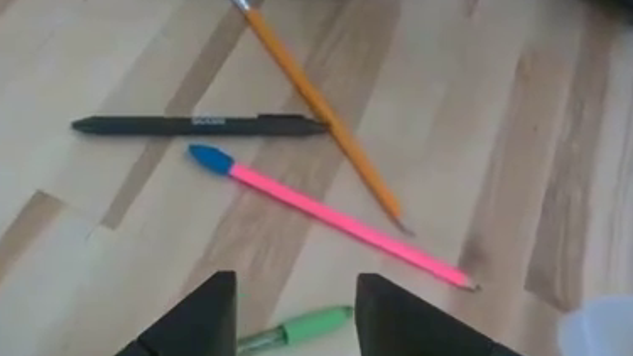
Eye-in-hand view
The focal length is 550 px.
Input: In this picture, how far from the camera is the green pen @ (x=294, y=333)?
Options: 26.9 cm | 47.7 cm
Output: 26.9 cm
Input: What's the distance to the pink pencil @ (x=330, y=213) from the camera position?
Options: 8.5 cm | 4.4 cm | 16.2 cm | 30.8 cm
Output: 30.8 cm
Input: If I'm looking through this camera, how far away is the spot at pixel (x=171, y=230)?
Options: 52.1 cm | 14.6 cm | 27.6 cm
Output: 27.6 cm
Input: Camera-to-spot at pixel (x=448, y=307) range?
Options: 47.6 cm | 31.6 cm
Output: 31.6 cm
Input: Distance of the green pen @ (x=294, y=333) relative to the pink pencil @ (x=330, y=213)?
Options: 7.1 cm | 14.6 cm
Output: 7.1 cm
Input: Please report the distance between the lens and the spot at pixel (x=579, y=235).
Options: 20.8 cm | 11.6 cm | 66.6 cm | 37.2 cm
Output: 37.2 cm
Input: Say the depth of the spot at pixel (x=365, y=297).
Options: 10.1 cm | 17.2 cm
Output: 10.1 cm
